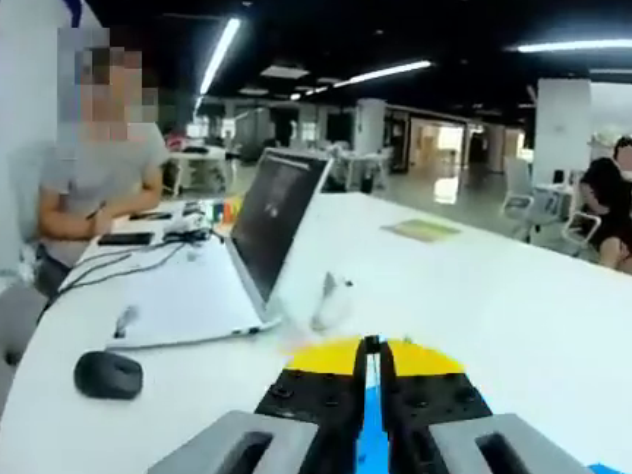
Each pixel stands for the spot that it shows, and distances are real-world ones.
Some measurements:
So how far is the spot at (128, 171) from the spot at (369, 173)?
around 4.06 meters
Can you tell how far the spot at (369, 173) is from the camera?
around 4.66 meters
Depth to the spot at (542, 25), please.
around 2.00 meters
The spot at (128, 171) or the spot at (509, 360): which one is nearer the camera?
the spot at (509, 360)
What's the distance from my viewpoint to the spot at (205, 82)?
around 4.61 meters
